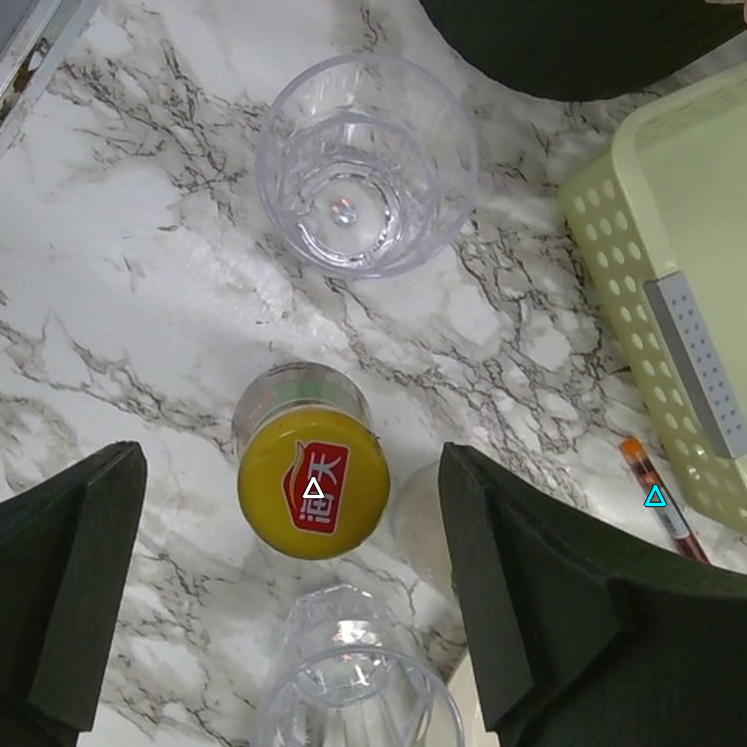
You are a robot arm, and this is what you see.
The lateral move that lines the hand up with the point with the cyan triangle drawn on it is 19 cm to the right.
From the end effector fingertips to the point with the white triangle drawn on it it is 2 cm.
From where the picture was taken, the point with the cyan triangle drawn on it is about 32 cm away.
